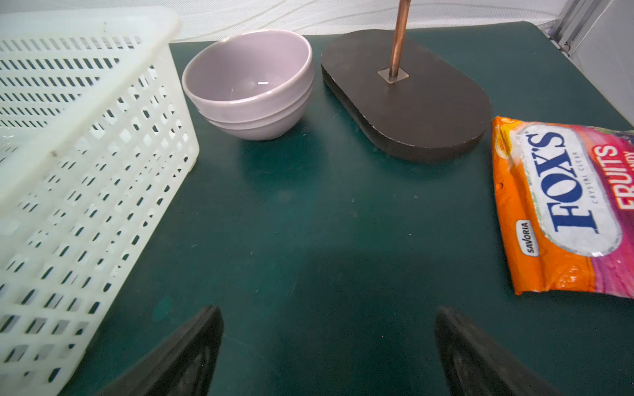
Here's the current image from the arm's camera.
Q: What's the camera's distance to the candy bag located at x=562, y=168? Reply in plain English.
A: It's 157 mm away.
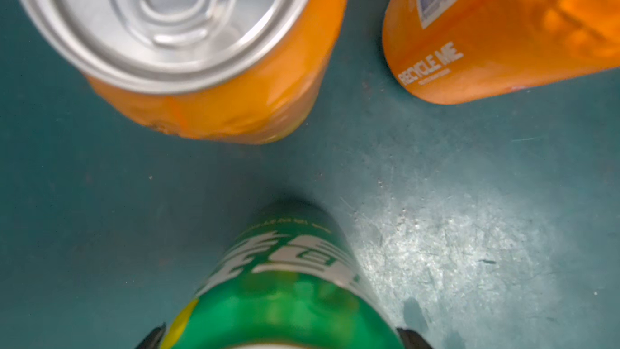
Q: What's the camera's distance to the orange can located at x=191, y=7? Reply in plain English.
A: It's 50 mm away.
